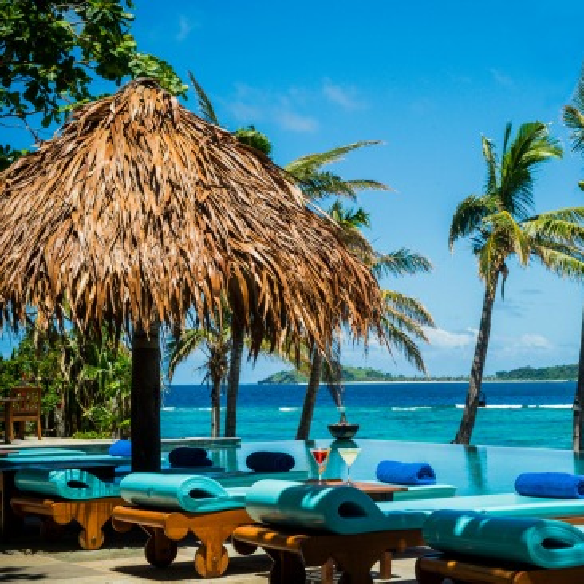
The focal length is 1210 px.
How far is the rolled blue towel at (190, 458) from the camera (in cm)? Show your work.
Endpoints: (168, 459), (210, 459)
True size ≈ 34.7 cm
Apparent size = 210 − 168 = 42 px
Distance = focal length × true size ÷ apparent size = 1210 × 34.7 ÷ 42 = 999.7 cm
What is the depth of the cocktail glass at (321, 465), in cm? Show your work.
Endpoints: (326, 448), (318, 482)
True size ≈ 22.2 cm
Apparent size = √((326 − 318)² + (482 − 448)²) = 35 px
Distance = focal length × true size ÷ apparent size = 1210 × 22.2 ÷ 35 = 767.5 cm
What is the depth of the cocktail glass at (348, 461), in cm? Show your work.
Endpoints: (349, 447), (349, 484)
True size ≈ 22.7 cm
Apparent size = 484 − 447 = 37 px
Distance = focal length × true size ÷ apparent size = 1210 × 22.7 ÷ 37 = 742.4 cm
